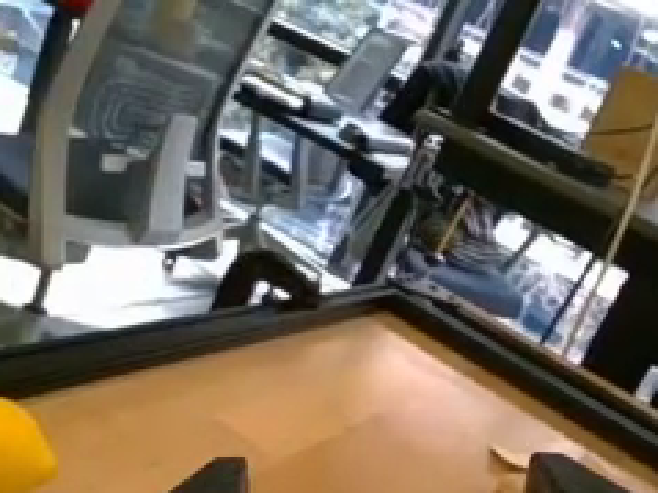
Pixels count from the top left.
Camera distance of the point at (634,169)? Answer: 1.20 m
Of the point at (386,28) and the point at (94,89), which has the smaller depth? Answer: The point at (94,89)
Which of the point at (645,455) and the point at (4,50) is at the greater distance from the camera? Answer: The point at (4,50)
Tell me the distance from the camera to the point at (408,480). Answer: 0.53 m
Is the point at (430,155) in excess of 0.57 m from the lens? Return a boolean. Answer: True
